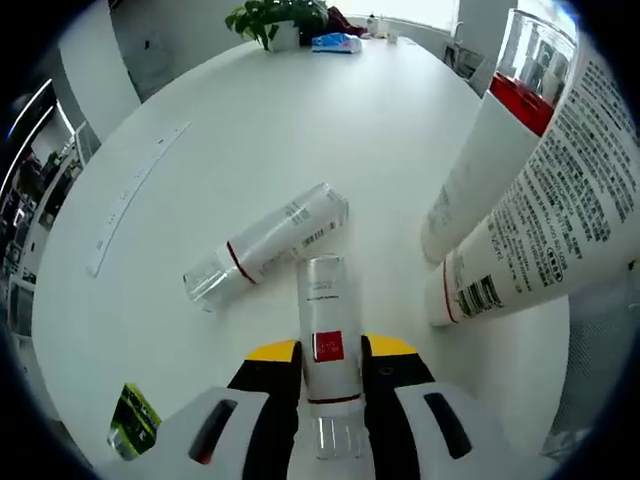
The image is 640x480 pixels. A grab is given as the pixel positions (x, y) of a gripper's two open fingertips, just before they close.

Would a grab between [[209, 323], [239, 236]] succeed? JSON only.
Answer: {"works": true}

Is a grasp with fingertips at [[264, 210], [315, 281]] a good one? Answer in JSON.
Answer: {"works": false, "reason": "blocked"}

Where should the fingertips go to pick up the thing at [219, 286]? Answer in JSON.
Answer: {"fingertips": [[235, 230], [274, 304]]}

